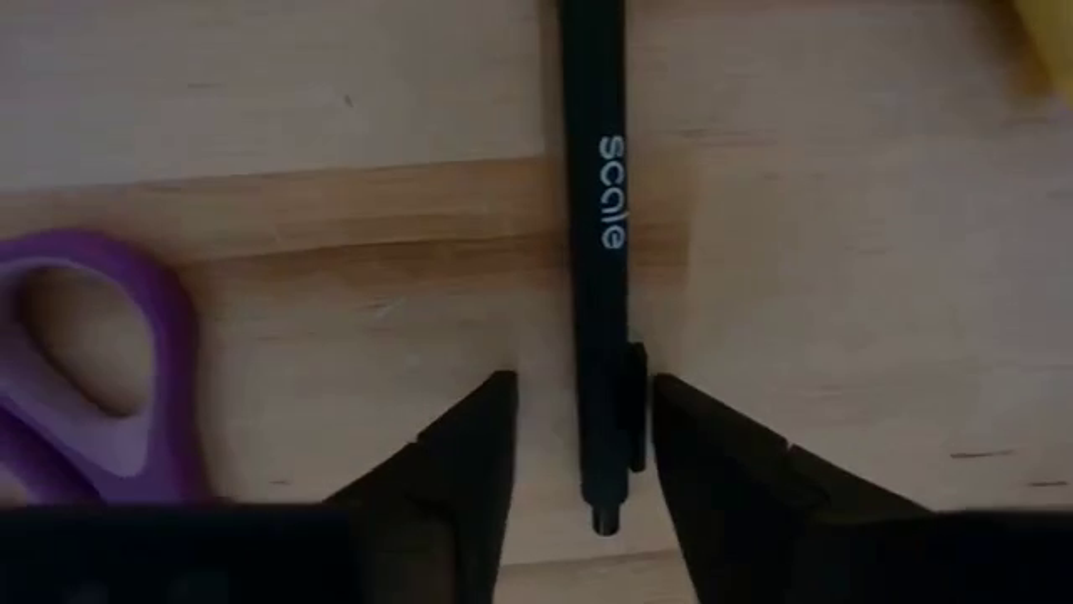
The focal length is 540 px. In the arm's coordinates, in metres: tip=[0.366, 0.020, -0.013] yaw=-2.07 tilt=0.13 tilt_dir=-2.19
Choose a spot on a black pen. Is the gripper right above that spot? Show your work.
Black pen: at (599, 252)
Spot straight below the gripper: (590, 401)
Offset right in the image ~ -0.002 m
Offset up in the image ~ 0.034 m
Image right, in the arm's axes = (cos(yaw), sin(yaw)) = (cos(-2.07), sin(-2.07)) = (-0.479, -0.878)
Image up, in the arm's axes = (-sin(yaw), cos(yaw)) = (0.878, -0.479)
Move = offset right * image right + offset up * image up = -0.002 * (-0.479, -0.878) + 0.034 * (0.878, -0.479) = (0.031, -0.015) m
Goal = tip + move = (0.366, 0.020) + (0.031, -0.015) = (0.397, 0.005) m
Distance to move = sqrt(0.031**2 + (-0.015)**2) = 0.034 m
Lined up (within 0.02 m)? 0.034 >= 0.02, so no
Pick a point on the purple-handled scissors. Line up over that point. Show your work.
Purple-handled scissors: at (101, 378)
Spot straight below the gripper: (590, 401)
Offset right in the image ~ -0.089 m
Offset up in the image ~ 0.012 m
Image right, in the arm's axes = (cos(yaw), sin(yaw)) = (cos(-2.07), sin(-2.07)) = (-0.479, -0.878)
Image up, in the arm's axes = (-sin(yaw), cos(yaw)) = (0.878, -0.479)
Move = offset right * image right + offset up * image up = -0.089 * (-0.479, -0.878) + 0.012 * (0.878, -0.479) = (0.053, 0.072) m
Goal = tip + move = (0.366, 0.020) + (0.053, 0.072) = (0.419, 0.092) m
Distance to move = sqrt(0.053**2 + 0.072**2) = 0.089 m
Already lined up (within 0.02 m)? 0.089 >= 0.02, so no
